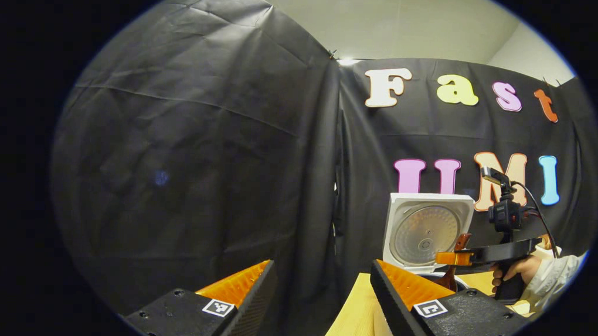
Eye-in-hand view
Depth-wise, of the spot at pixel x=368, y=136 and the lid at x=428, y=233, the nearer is the lid at x=428, y=233.
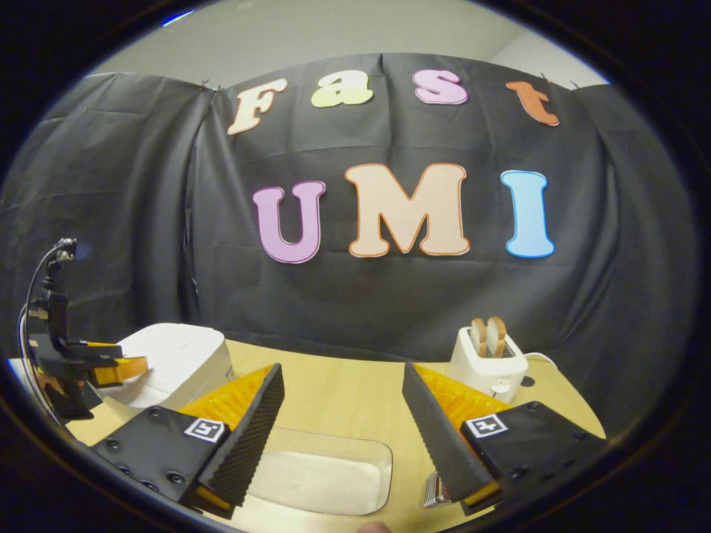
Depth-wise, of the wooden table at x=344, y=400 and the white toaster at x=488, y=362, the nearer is the white toaster.
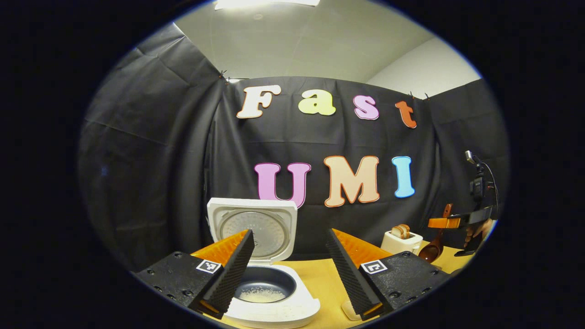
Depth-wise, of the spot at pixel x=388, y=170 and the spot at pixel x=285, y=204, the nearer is the spot at pixel x=285, y=204.
